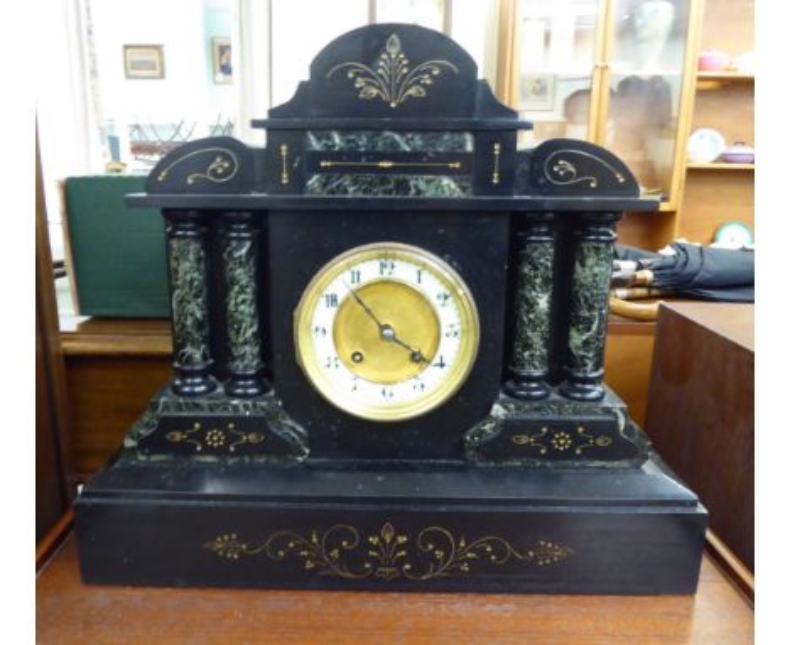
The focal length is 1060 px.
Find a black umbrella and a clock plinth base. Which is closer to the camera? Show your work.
Black umbrella: pixel (698, 271), depth ≈ 120.8 cm
Clock plinth base: pixel (390, 527), depth ≈ 79.6 cm
Depths: 79.6 < 120.8
Closer to the camera: clock plinth base
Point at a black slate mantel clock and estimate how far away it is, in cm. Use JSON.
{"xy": [390, 353], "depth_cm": 82.6}
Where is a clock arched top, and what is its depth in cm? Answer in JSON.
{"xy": [394, 78], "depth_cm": 78.5}
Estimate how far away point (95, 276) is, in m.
1.085
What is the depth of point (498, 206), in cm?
79.1
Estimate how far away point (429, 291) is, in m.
0.814
